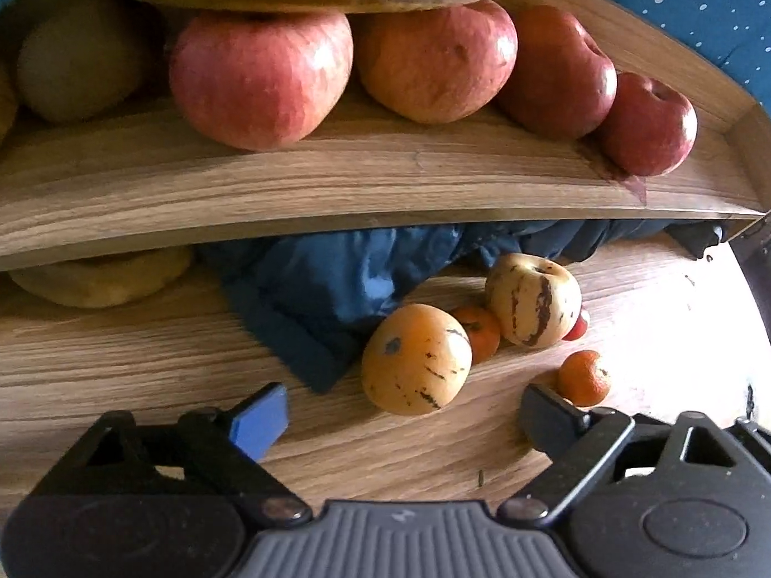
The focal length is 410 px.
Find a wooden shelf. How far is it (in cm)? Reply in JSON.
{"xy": [345, 180], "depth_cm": 14.7}
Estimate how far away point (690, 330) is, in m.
0.284
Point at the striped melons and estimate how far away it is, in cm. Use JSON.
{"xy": [415, 359], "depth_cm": 15.5}
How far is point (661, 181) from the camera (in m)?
0.233
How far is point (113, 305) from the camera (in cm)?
15.6
